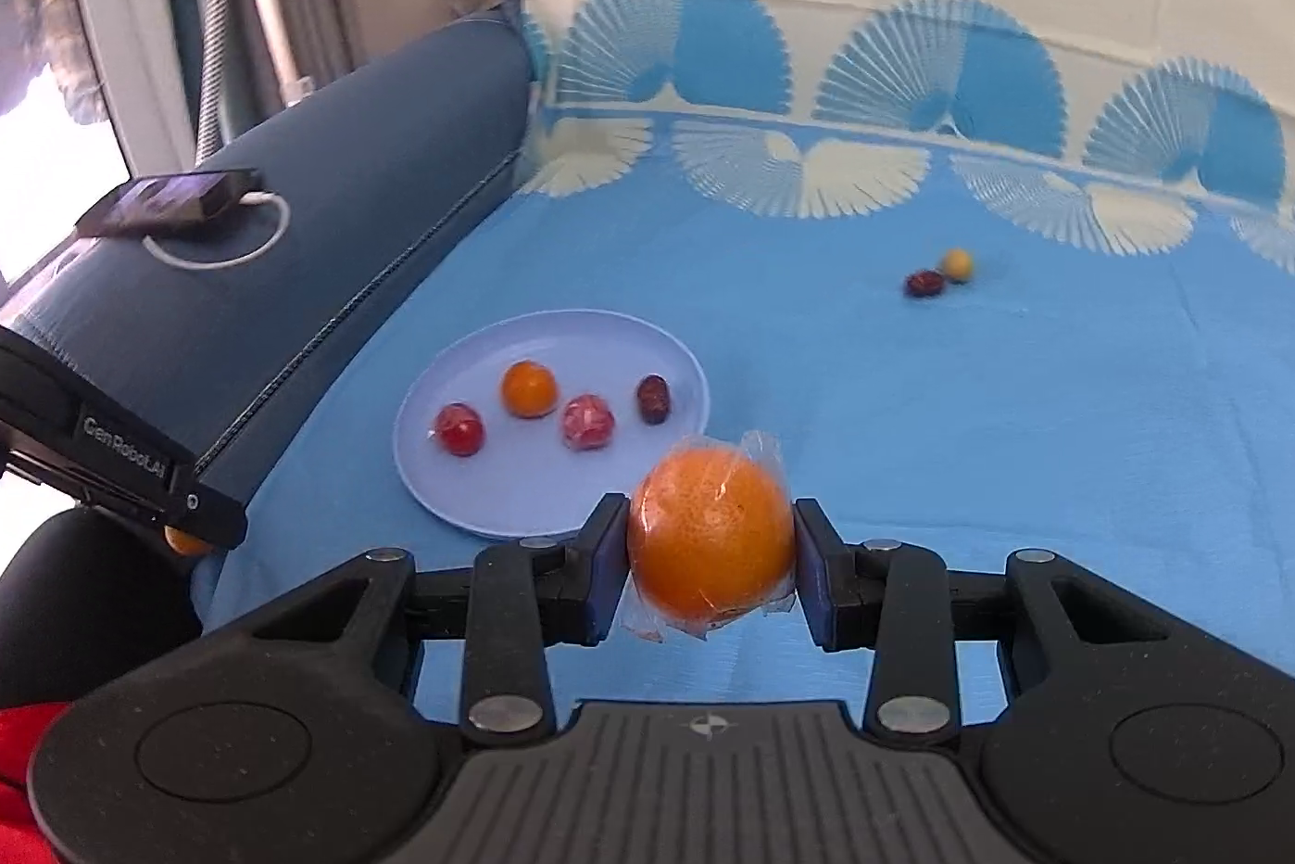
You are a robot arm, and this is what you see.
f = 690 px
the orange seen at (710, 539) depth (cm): 11.6
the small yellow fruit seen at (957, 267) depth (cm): 53.4
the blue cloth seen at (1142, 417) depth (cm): 41.3
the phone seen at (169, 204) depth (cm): 36.8
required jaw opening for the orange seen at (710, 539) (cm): 3.0
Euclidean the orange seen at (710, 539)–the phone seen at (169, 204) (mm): 478
